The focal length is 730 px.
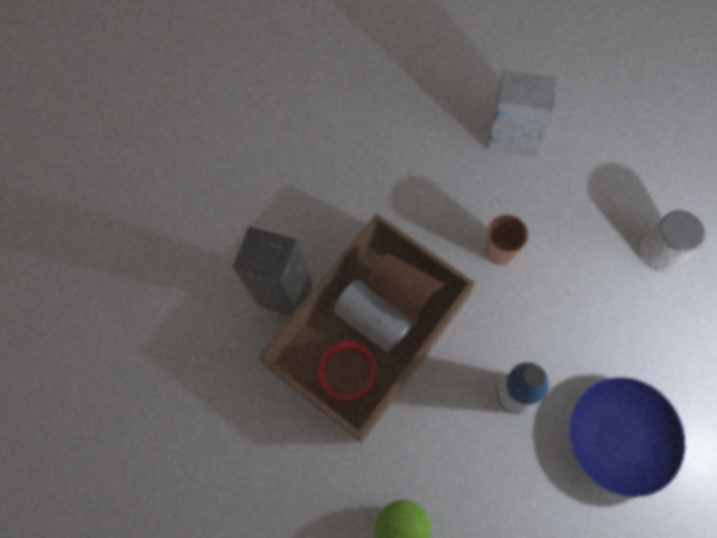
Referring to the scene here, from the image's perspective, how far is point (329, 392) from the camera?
3.819ft

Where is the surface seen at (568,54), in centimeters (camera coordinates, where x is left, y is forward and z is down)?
(-41.0, 137.0, -41.8)

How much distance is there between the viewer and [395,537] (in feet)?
3.442

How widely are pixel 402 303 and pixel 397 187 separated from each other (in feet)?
0.851

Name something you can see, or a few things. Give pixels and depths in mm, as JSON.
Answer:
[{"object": "cup", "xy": [404, 286], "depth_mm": 1130}, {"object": "bowl", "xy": [627, 437], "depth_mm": 1143}, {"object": "bottle", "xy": [522, 387], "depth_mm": 1034}, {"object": "box", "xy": [272, 270], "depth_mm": 1031}]

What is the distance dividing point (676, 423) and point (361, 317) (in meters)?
0.514

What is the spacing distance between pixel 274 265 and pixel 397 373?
29.8 cm

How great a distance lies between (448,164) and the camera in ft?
4.290

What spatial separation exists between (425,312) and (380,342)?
0.298 ft

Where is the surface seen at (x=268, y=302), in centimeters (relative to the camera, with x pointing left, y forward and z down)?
(14.2, 117.8, 5.1)

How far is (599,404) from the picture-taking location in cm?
115.4

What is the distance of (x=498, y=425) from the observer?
3.813 ft

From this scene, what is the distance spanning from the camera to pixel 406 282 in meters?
1.130

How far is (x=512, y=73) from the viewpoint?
1.171 m

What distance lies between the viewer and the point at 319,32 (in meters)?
1.409
